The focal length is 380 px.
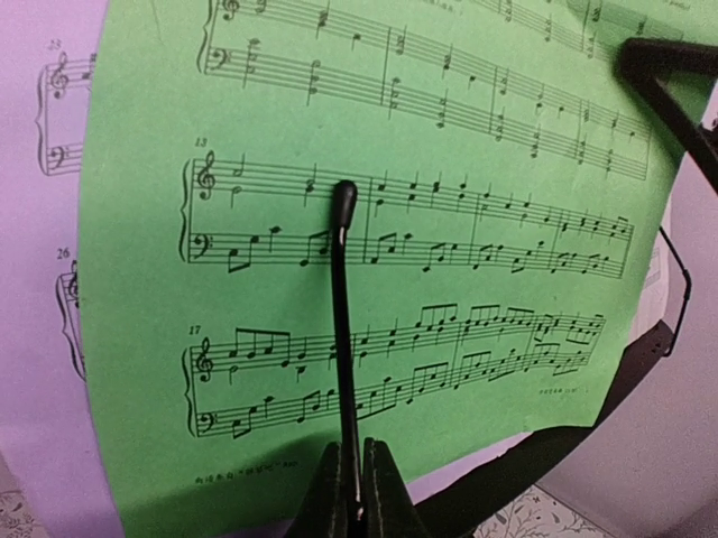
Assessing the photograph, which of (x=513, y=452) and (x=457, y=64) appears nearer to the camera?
(x=457, y=64)

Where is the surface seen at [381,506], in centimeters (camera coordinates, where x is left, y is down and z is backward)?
(-0.5, 4.6, -6.3)

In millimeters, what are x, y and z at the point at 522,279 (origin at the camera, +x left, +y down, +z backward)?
(-62, 6, -134)

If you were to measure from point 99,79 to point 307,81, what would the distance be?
0.158 ft

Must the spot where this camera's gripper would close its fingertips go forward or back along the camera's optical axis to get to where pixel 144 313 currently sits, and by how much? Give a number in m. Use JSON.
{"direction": "back", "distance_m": 0.018}

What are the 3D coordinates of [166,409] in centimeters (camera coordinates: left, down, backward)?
(4.6, 3.6, -8.1)

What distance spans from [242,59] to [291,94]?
1.4cm

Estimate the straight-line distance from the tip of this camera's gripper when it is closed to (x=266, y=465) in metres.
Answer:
0.027

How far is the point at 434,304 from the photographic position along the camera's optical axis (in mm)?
118

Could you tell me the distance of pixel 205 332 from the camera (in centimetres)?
8.4

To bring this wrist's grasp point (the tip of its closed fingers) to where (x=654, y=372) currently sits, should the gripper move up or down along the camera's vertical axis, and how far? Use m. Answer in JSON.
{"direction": "down", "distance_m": 0.113}

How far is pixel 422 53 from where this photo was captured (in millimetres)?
96

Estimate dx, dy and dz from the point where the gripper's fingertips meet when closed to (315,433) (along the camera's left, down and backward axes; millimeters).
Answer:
(12, -2, -10)

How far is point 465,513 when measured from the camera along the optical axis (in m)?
0.123

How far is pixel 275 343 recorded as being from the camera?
0.307ft

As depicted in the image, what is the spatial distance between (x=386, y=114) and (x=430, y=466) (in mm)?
123

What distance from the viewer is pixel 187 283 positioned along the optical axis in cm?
8.0

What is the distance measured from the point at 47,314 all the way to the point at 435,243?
10.5cm

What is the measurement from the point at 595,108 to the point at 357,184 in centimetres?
10.5

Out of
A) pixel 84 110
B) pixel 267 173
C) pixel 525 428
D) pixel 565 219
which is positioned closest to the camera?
pixel 84 110

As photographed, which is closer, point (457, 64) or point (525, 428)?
point (457, 64)

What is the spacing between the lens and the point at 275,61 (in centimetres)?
7.9

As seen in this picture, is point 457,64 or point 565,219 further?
point 565,219

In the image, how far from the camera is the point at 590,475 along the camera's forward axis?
1.747ft

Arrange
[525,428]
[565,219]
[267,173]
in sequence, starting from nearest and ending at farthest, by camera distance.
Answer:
[267,173]
[565,219]
[525,428]

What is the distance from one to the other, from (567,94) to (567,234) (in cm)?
5.4

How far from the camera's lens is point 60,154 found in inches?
2.37
